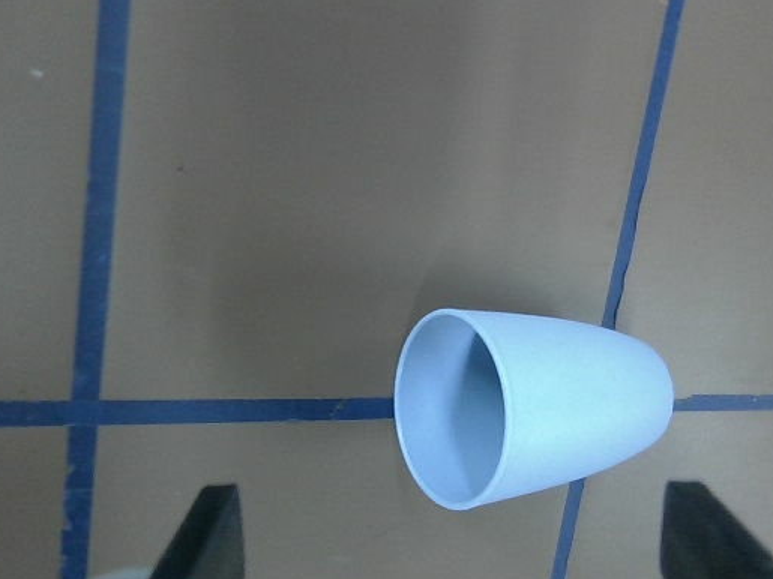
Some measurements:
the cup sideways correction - right: 27 mm
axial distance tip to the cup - 89 mm
